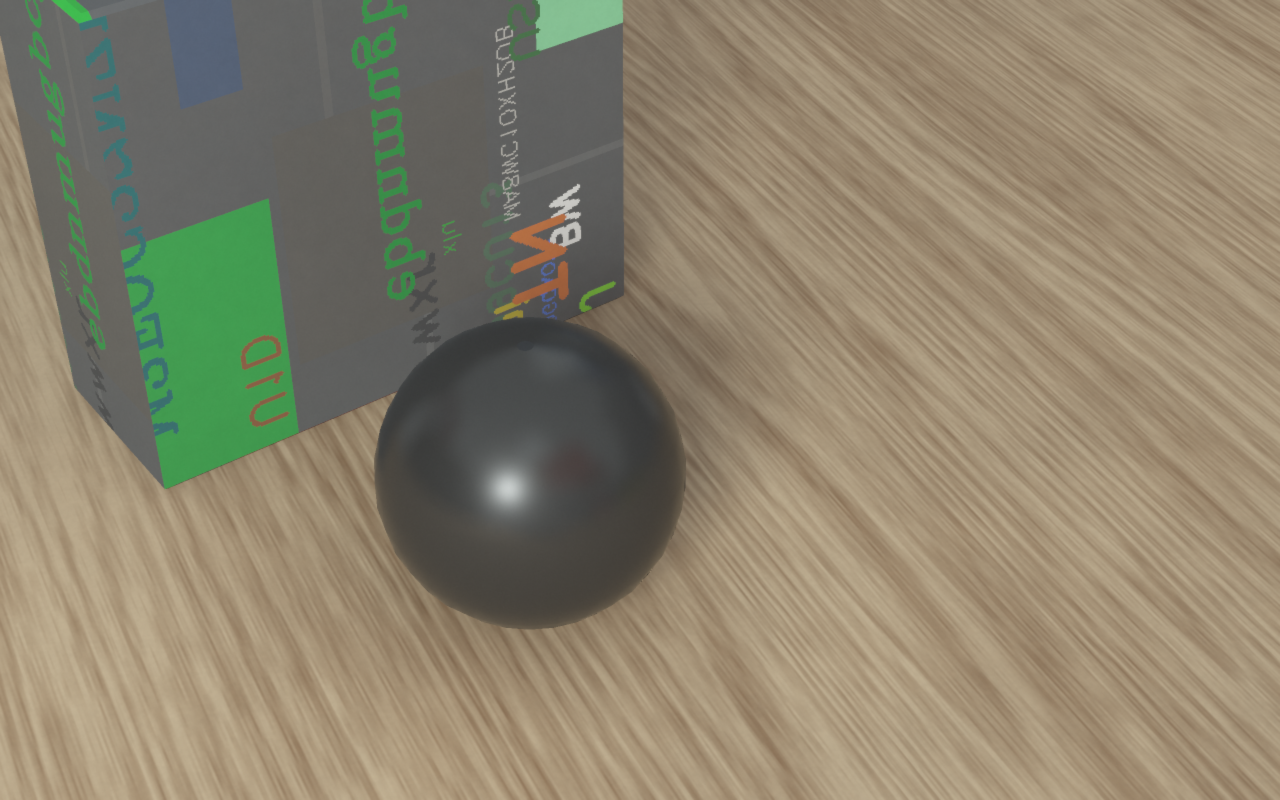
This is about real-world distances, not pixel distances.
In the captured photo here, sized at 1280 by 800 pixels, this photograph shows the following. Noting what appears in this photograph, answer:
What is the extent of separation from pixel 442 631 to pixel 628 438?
0.04 m

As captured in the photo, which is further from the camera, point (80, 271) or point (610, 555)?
point (80, 271)

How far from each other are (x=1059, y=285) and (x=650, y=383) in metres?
0.10

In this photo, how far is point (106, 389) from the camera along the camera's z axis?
29.0 centimetres

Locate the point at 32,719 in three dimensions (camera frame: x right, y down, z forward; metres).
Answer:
(-0.076, 0.040, 0.251)

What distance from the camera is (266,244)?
0.901 ft

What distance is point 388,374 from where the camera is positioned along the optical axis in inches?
11.84

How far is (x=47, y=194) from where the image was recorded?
0.28 m

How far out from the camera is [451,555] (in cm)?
24.3

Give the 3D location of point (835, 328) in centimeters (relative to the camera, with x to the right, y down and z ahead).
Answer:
(3.1, -1.1, 31.8)

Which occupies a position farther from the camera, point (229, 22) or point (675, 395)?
point (675, 395)

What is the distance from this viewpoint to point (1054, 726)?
0.820 feet

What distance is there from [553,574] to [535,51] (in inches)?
3.31

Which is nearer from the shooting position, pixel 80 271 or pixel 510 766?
pixel 510 766

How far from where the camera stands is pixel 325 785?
9.53 inches

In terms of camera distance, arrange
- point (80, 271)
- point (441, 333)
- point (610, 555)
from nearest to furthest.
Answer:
1. point (610, 555)
2. point (80, 271)
3. point (441, 333)

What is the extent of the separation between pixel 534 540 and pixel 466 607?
0.053 feet

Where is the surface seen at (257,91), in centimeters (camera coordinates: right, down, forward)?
(-5.0, -4.0, 26.2)

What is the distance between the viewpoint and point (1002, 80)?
1.258 feet

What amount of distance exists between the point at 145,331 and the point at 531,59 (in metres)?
0.07

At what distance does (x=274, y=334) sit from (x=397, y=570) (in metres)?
0.04

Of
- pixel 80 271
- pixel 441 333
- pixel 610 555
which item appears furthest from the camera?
pixel 441 333

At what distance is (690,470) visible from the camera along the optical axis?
0.951ft
